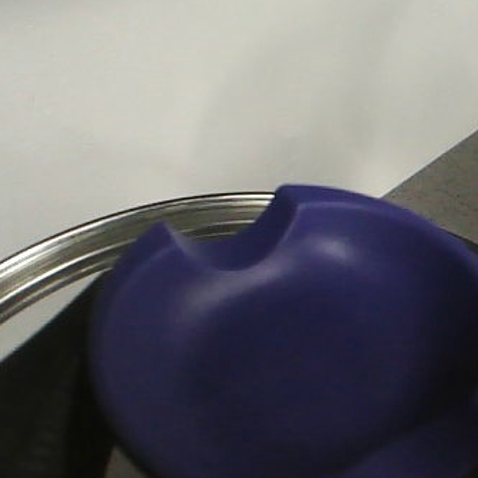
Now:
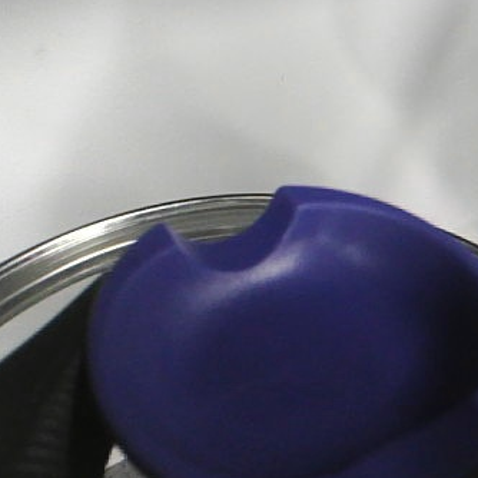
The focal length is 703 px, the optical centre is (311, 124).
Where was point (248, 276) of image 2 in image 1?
moved
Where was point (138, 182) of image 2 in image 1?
out of view
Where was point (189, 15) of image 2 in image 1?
out of view
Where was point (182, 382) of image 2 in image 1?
on the gripper
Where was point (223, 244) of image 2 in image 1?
on the gripper
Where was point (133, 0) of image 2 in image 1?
out of view
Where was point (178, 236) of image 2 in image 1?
on the gripper
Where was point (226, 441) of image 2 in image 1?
on the gripper
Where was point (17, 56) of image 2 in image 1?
out of view
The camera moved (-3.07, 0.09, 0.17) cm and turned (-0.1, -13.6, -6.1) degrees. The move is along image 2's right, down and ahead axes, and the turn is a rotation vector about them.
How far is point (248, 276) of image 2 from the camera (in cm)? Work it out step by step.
In image 1: it moved, so can't triangulate
Estimated depth ≈ 10.6 cm
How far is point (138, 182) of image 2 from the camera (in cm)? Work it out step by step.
In image 1: out of view, so can't triangulate
Estimated depth ≈ 30.5 cm
